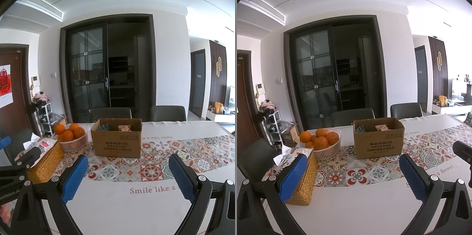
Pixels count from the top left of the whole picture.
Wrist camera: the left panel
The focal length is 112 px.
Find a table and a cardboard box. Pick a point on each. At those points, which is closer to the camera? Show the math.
Table: pixel (119, 208), depth ~ 29.4 cm
Cardboard box: pixel (117, 142), depth ~ 49.9 cm
Compare the depths: 29.4 < 49.9
Answer: table
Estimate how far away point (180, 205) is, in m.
0.276
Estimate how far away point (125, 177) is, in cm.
42.4
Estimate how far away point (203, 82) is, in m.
2.521
